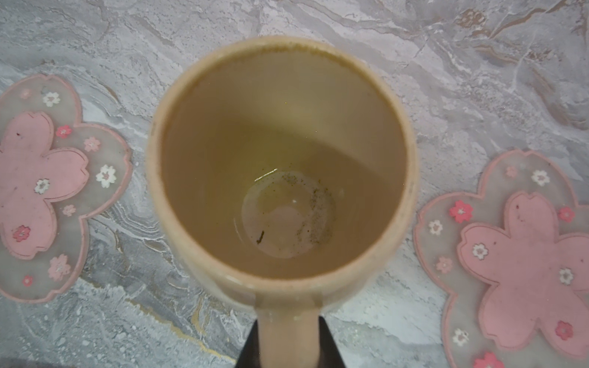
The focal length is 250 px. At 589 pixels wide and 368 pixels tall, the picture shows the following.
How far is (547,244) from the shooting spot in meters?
0.174

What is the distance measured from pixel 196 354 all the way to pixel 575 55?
35.0 centimetres

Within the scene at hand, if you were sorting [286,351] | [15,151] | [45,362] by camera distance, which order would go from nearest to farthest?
[286,351] → [45,362] → [15,151]

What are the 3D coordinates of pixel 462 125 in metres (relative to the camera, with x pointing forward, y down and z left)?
(0.192, -0.041, -0.126)

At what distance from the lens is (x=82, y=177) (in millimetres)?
175

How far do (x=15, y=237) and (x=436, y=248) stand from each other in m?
0.287

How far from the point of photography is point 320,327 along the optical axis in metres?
0.085

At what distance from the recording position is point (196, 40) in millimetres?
202

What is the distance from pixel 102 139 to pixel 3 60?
108 mm

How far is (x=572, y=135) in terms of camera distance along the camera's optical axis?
0.193m

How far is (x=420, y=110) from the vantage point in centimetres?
19.4

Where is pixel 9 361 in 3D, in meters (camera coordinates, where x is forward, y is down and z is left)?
(0.151, 0.105, 0.180)

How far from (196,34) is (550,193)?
0.286 meters

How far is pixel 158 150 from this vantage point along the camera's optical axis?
0.068m

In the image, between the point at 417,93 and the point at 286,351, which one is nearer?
the point at 286,351

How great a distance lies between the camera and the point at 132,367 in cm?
15.3

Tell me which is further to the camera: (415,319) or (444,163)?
(444,163)

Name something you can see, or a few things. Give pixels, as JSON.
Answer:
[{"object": "rounded beige cup", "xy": [279, 162]}]
